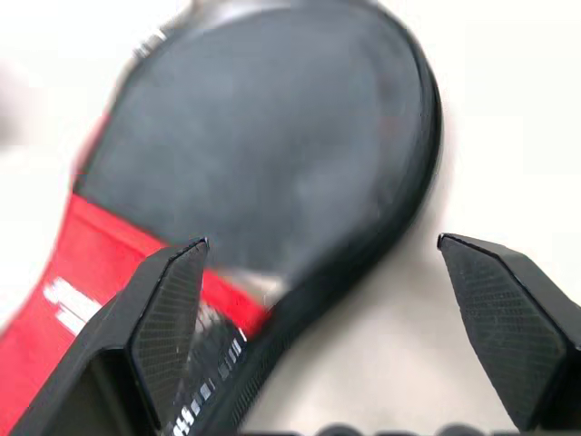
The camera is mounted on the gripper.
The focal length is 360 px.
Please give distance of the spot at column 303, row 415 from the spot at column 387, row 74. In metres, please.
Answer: About 0.137m
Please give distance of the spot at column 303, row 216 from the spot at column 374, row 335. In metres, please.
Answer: About 0.051m
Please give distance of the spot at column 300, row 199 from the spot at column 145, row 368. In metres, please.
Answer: About 0.096m
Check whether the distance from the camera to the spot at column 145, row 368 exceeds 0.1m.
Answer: No
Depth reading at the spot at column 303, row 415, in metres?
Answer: About 0.127m
